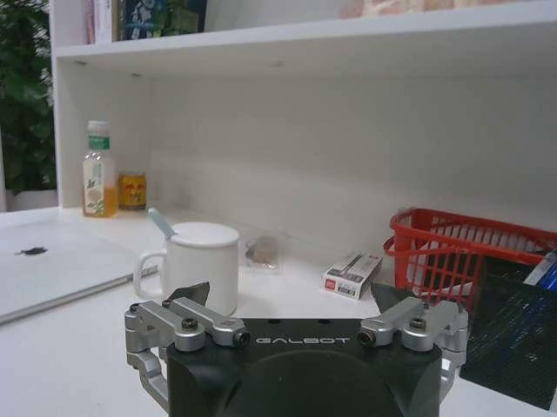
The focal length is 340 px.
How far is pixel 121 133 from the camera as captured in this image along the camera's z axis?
0.866 meters

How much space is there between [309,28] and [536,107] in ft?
1.143

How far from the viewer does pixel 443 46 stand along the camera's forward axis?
0.374m

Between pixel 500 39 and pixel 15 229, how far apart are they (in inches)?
29.44

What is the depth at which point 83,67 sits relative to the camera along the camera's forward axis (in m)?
0.756

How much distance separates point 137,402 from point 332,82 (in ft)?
1.908

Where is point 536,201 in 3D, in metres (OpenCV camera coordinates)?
(0.384, -0.015, 0.495)

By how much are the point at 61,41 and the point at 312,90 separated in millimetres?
539

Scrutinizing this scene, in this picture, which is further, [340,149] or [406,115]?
[340,149]

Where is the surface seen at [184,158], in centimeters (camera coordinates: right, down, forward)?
(-23.3, -13.6, 88.1)

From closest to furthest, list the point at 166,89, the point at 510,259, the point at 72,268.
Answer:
1. the point at 510,259
2. the point at 72,268
3. the point at 166,89

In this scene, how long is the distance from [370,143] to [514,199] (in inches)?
9.46

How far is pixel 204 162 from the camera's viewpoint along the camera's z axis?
84.2 centimetres

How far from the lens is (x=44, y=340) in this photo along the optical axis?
12.75 inches

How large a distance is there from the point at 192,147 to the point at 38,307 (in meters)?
0.558

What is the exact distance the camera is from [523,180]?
1.640ft

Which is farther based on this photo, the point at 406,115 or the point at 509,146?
the point at 406,115

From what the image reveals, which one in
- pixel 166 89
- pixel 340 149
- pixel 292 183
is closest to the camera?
pixel 340 149

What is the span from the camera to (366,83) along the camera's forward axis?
1.976 feet

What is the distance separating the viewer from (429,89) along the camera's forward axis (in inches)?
21.64

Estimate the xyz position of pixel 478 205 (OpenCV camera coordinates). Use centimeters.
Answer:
(32.3, -0.9, 53.6)

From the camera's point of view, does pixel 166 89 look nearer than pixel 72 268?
No

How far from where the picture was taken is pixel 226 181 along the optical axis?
0.813 m
